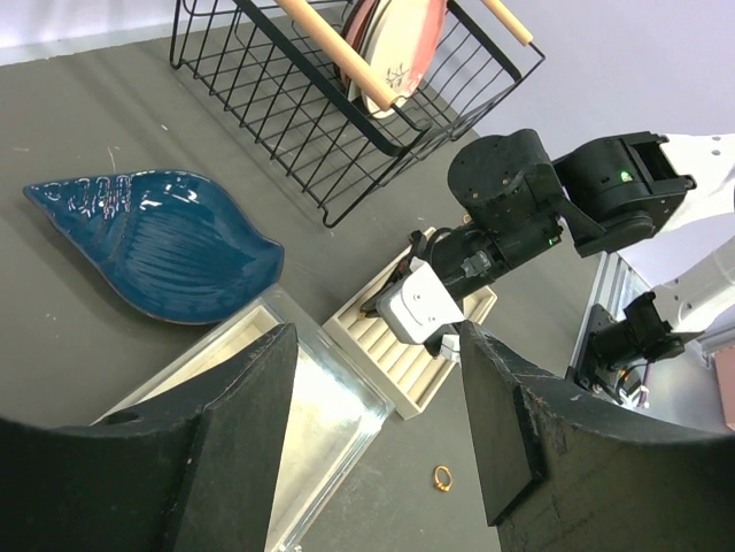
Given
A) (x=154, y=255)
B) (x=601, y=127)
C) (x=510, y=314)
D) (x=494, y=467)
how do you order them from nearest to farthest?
(x=494, y=467)
(x=154, y=255)
(x=510, y=314)
(x=601, y=127)

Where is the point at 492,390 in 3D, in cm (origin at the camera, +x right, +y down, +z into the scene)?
(2.8, 2.7, 10.6)

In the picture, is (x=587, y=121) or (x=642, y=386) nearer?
(x=642, y=386)

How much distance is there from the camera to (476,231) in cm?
38.1

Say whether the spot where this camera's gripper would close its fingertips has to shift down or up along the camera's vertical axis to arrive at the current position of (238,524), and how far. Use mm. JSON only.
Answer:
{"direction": "down", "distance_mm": 31}

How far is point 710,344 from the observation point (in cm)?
92.9

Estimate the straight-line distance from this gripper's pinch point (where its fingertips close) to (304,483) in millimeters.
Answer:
246

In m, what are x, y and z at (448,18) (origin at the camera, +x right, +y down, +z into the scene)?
(0.144, -0.493, 0.851)

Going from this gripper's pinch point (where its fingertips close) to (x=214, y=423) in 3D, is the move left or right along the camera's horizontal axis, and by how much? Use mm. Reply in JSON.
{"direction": "left", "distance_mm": 28}

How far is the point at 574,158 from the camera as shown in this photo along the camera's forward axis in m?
0.357

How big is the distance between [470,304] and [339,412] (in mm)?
289

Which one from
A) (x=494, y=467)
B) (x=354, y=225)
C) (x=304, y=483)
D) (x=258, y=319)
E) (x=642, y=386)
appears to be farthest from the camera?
(x=642, y=386)

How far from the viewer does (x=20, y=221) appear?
37.0 cm

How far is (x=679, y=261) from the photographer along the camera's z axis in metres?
0.894

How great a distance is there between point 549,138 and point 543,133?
14 millimetres

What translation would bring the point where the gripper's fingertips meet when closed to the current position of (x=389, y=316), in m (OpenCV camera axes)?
(0.011, 0.009, 0.172)

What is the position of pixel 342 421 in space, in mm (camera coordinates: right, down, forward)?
(-26, 121, 376)

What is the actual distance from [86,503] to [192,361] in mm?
288

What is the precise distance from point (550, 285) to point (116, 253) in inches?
24.90

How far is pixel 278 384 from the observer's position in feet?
0.404

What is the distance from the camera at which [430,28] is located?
69.5 cm

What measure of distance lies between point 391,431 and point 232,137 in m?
0.385

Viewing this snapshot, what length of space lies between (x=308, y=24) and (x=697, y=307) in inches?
22.40

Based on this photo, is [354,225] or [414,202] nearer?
[354,225]

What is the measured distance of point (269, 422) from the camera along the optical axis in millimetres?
113

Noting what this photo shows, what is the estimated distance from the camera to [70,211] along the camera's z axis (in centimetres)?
37.4

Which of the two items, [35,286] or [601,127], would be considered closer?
[35,286]
